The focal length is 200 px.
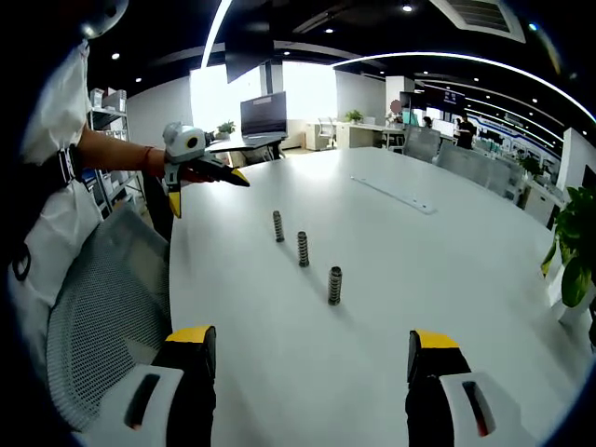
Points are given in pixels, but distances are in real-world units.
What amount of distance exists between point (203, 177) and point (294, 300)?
12.36 inches

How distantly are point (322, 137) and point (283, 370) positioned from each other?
4555mm

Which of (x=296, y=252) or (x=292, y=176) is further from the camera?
(x=292, y=176)

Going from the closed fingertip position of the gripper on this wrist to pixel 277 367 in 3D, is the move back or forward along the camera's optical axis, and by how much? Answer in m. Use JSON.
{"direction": "forward", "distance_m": 0.054}

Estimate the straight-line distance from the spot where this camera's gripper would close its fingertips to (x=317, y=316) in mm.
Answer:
114

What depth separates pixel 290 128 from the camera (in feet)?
13.48

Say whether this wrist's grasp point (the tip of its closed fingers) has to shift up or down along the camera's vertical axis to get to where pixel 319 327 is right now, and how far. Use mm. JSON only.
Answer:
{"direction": "down", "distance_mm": 45}

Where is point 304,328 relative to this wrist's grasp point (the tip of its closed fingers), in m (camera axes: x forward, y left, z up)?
(0.095, 0.006, -0.046)

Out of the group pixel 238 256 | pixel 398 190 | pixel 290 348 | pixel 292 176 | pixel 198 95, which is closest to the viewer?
pixel 290 348

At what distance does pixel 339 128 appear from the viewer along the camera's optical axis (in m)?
3.55

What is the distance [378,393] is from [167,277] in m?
0.41

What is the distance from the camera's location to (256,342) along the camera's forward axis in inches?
8.07

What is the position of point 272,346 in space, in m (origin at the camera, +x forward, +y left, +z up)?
(0.200, 0.039, -0.125)

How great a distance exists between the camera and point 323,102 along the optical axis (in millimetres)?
4034

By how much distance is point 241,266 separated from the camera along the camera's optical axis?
0.31 m

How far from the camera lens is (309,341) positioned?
206 mm

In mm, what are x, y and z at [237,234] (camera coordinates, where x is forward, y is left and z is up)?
(391, 141, 8)

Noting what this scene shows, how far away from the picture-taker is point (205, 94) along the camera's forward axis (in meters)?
2.79

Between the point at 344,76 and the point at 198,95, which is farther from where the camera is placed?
the point at 344,76

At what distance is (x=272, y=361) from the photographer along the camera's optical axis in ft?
0.61

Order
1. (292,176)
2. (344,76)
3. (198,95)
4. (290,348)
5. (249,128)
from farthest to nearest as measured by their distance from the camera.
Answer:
(344,76)
(198,95)
(249,128)
(292,176)
(290,348)

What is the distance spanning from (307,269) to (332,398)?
191 mm

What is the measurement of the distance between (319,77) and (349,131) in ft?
6.47

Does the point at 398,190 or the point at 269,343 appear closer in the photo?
the point at 269,343

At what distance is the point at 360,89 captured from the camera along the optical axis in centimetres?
418.9

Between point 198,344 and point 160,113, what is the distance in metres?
4.48

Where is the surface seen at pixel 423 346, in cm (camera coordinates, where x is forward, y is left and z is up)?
(10.5, -8.2, -7.6)
